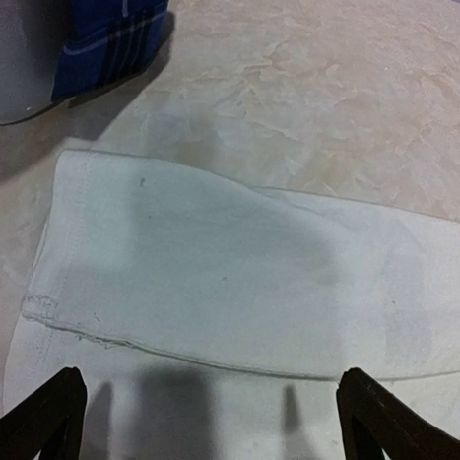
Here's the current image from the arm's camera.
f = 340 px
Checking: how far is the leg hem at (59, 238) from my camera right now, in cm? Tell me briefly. 17.5 centimetres.
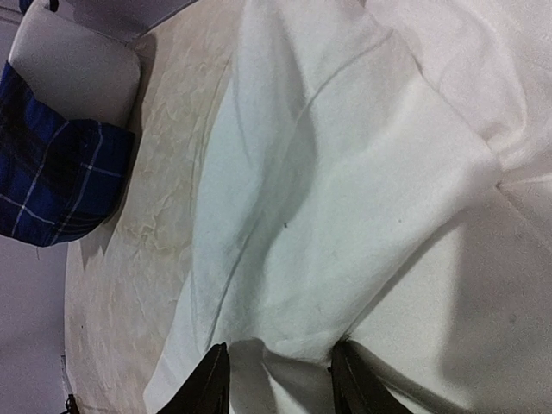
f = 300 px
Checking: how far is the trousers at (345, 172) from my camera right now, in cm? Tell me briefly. 10.0 centimetres.
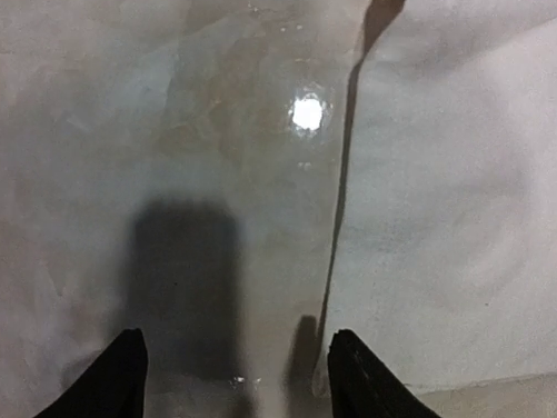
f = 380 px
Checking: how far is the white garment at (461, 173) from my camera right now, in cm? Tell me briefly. 11.8 centimetres.
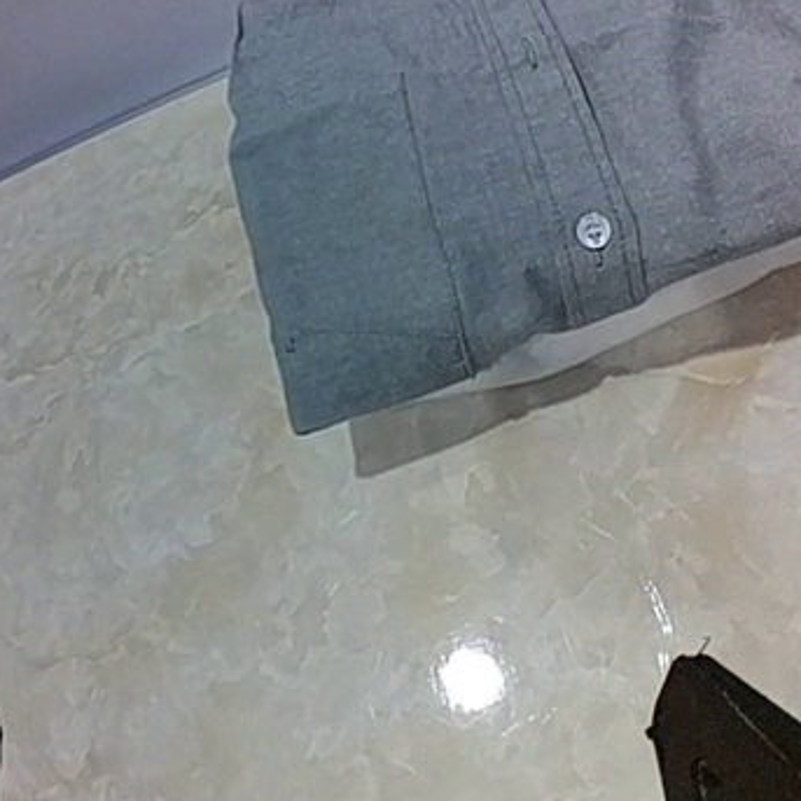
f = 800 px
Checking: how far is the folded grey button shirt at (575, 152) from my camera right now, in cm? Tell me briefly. 26.3 centimetres.
